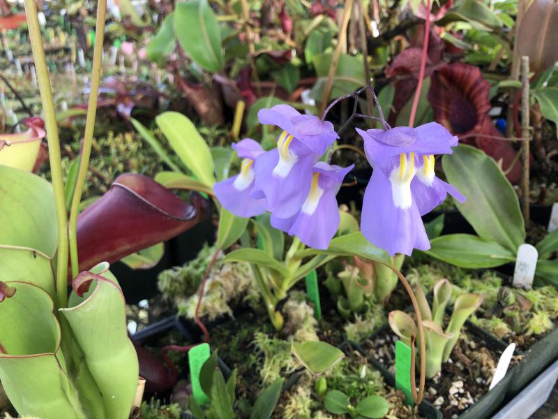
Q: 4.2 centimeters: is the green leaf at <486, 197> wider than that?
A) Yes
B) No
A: A
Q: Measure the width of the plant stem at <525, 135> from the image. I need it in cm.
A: 0.7 centimeters
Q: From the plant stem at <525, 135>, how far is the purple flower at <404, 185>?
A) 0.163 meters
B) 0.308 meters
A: B
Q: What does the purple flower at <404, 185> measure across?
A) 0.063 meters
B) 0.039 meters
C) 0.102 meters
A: A
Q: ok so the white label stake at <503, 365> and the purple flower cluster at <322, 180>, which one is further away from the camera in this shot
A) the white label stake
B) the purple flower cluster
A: A
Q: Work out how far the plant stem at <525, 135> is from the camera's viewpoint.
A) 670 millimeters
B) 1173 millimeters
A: A
